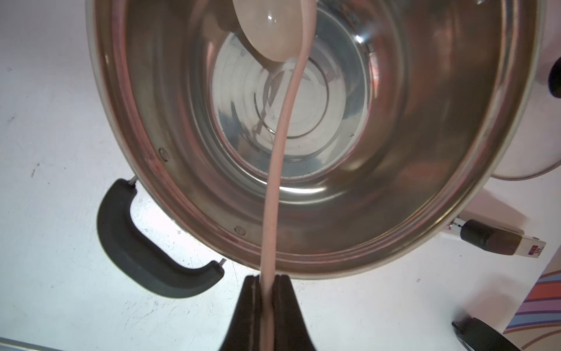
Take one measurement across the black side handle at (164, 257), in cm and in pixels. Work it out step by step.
Real span ≈ 7.9 cm
Opposite edges: (102, 200), (202, 292)
Apparent span = sqrt((202 - 102)^2 + (292 - 200)^2) = 136 px
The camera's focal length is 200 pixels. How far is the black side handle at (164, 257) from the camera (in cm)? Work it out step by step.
Depth = focal length * real span / apparent span = 200 * 7.9 / 136 = 11.6 cm
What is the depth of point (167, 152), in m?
0.141
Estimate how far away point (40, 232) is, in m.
0.230
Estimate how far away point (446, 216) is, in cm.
14.1
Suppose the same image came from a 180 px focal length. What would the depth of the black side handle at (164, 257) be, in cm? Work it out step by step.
Depth = focal length * real span / apparent span = 180 * 7.9 / 136 = 10.5 cm
